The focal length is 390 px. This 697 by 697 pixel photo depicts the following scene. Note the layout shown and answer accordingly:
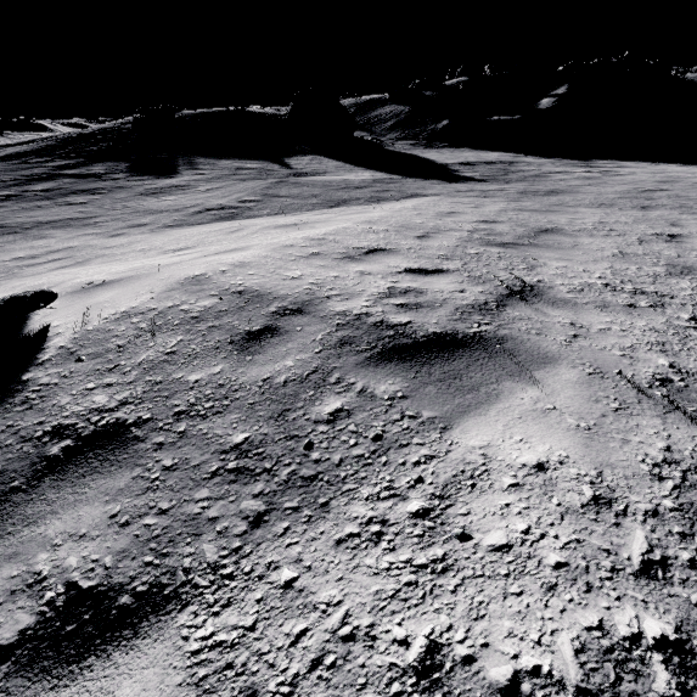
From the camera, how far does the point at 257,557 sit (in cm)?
173

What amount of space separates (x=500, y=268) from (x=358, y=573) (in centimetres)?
429

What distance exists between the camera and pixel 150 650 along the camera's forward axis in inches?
57.8

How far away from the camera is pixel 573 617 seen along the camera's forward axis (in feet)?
4.25

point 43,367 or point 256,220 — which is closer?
point 43,367

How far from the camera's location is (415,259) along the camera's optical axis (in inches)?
201

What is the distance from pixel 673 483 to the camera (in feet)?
5.84

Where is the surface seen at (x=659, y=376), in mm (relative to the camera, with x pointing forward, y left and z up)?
(2547, -2078, -184)

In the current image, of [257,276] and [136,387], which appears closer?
[136,387]

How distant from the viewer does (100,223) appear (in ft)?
38.4

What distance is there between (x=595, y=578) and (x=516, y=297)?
2.78 meters

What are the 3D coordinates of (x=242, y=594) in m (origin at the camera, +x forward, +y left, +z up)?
(1.59, 0.42, -0.98)

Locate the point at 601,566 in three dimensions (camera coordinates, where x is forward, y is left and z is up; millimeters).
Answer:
(1443, -944, -808)

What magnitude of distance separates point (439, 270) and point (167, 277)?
10.2 ft

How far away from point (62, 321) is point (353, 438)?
3190 mm

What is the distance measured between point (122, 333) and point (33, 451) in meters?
1.22

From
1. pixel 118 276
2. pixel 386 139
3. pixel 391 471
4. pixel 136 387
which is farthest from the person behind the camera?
pixel 386 139

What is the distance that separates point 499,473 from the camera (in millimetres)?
1887

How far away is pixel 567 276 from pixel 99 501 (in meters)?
5.01

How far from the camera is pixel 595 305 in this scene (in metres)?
3.74

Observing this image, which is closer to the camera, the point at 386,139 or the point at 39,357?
the point at 39,357

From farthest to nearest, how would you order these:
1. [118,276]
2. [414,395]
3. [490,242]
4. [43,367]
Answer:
[490,242], [118,276], [43,367], [414,395]

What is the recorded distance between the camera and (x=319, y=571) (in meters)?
1.62
